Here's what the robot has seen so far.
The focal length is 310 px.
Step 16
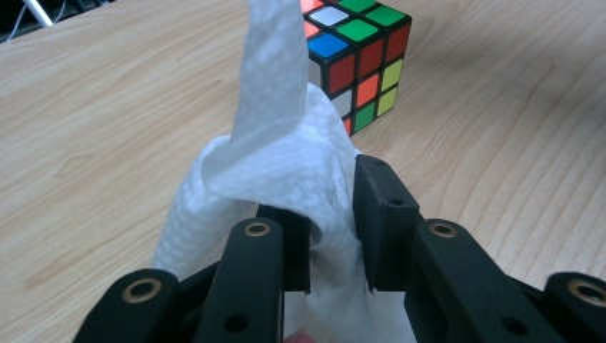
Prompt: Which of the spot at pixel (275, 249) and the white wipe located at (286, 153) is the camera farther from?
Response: the white wipe located at (286, 153)

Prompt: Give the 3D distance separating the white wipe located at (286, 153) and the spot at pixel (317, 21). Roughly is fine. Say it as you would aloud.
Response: four inches

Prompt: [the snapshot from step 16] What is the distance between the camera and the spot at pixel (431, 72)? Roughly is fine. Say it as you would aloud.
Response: eight inches

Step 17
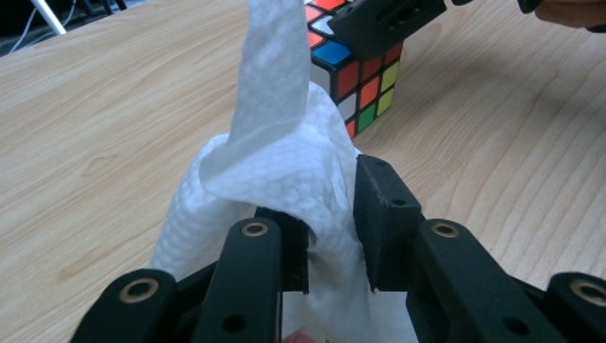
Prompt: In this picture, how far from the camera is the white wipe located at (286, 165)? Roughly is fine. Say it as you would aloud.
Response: three inches

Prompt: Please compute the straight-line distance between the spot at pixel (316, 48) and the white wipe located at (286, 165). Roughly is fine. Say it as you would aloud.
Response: three inches

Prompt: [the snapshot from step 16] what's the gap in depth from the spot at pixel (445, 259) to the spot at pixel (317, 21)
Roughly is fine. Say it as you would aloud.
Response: three inches

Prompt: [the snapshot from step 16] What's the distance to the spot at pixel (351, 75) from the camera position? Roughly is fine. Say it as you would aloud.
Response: six inches

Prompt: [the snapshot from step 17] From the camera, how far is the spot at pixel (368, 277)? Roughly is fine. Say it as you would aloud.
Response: four inches

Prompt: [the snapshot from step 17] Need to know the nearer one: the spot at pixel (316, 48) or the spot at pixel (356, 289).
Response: the spot at pixel (356, 289)

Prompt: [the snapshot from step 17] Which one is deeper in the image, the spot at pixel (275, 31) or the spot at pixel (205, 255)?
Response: the spot at pixel (205, 255)

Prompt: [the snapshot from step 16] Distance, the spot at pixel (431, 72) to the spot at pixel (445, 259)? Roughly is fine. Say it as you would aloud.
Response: seven inches

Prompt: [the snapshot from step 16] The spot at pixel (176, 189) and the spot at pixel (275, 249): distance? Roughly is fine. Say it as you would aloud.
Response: four inches

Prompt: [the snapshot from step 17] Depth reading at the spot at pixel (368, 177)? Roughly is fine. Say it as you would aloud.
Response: three inches

